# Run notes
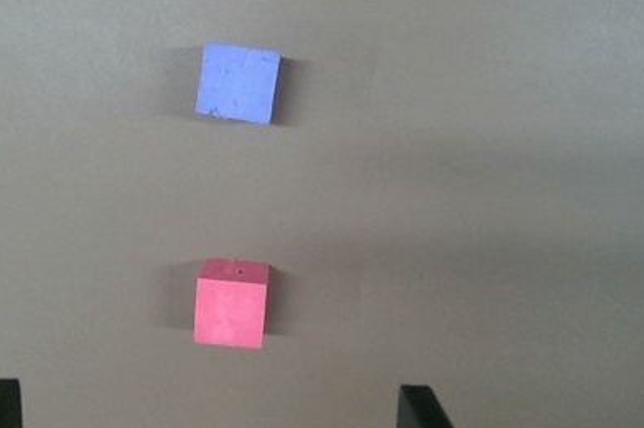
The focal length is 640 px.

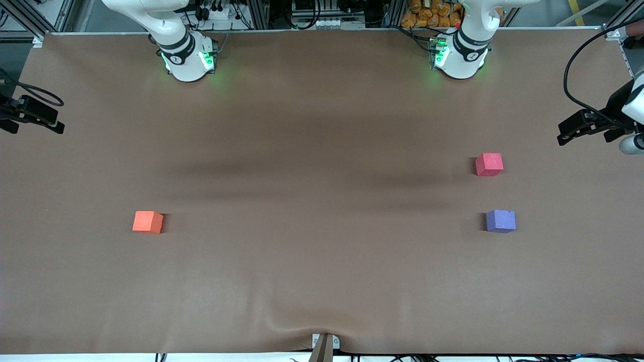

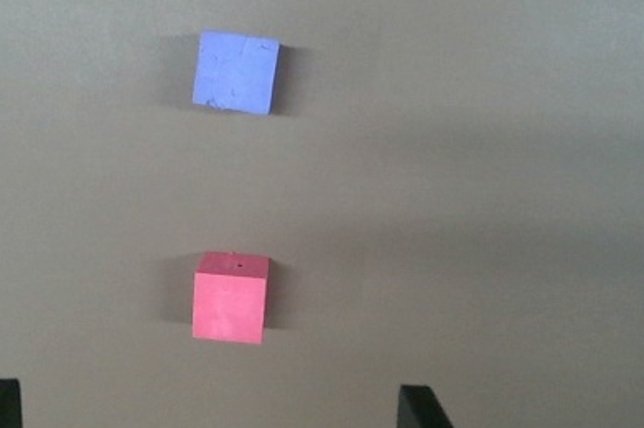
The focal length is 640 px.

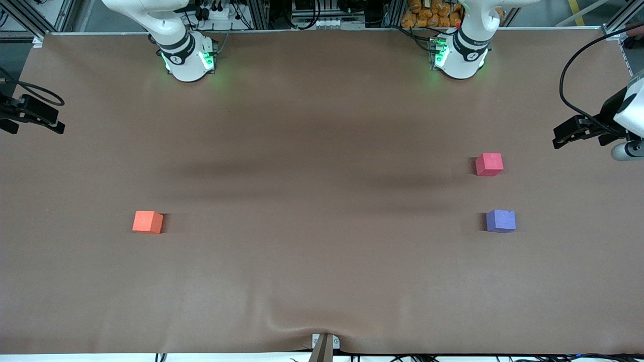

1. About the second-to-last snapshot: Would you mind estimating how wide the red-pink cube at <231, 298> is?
0.062 meters
